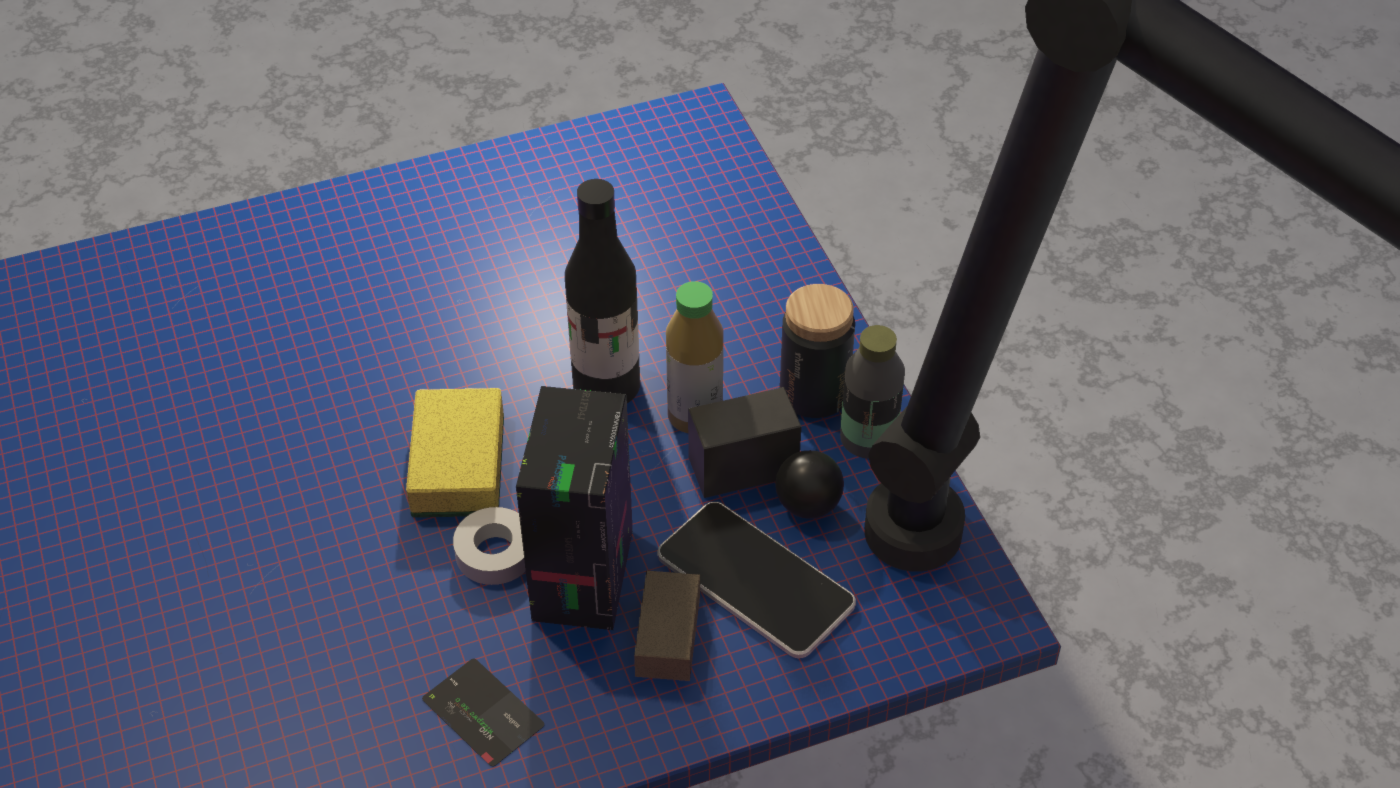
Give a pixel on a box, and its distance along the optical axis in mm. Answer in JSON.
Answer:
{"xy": [576, 506], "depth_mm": 1423}

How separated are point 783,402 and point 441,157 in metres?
0.506

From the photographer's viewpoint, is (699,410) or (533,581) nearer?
(533,581)

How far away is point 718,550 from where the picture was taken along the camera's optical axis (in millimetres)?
1581

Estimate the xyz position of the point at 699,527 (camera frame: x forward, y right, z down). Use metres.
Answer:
(1.597, 0.000, 0.110)

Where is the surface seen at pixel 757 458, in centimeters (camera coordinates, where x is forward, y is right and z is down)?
(160.8, 4.8, 5.4)

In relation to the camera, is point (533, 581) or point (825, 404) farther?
point (825, 404)

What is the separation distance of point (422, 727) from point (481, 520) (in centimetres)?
18.9

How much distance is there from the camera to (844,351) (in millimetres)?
1627

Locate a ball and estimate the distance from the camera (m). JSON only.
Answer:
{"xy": [809, 484], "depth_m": 1.573}

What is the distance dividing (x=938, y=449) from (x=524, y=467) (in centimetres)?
31.7

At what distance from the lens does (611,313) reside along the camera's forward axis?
5.264 ft

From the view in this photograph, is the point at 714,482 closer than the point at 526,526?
No

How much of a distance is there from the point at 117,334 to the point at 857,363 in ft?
2.230

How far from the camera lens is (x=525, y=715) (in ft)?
4.876

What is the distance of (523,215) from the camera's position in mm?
1857

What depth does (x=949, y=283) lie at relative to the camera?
2.897 meters

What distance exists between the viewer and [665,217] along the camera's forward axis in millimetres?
1855

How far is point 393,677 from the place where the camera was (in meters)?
1.510
